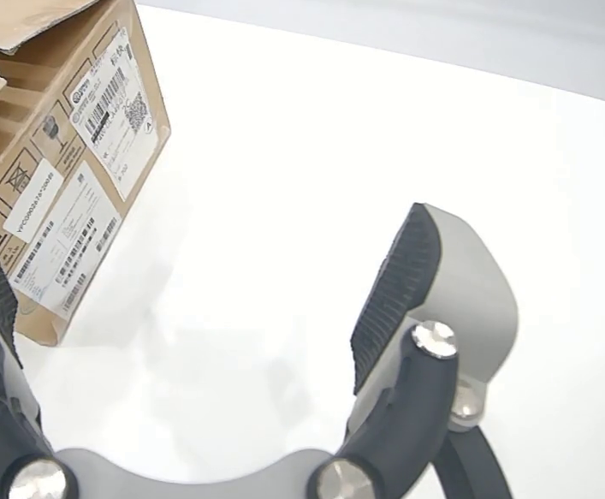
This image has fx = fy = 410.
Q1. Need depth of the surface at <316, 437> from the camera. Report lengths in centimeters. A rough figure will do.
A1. 31

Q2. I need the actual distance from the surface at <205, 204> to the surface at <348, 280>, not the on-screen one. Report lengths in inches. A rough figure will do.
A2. 5

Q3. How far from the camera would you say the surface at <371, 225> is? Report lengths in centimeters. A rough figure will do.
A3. 37

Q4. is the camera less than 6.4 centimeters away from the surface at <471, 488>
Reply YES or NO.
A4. NO.

